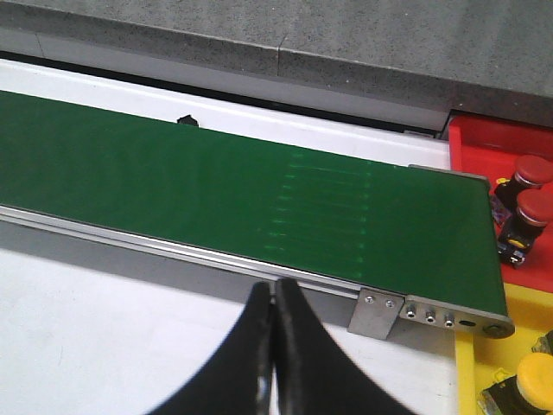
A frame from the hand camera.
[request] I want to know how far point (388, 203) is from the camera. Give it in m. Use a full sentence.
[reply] Seen from the camera, point (388, 203) lies at a depth of 0.388 m.
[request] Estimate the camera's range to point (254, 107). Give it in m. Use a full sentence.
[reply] In this image, the depth of point (254, 107) is roughly 0.603 m.
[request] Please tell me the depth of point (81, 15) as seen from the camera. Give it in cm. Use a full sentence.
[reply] The depth of point (81, 15) is 55.7 cm.
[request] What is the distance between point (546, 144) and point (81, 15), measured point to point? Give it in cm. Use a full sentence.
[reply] The 3D distance between point (546, 144) and point (81, 15) comes to 61.2 cm.
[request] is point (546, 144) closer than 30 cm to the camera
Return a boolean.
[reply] false
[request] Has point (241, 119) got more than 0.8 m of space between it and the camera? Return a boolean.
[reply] false
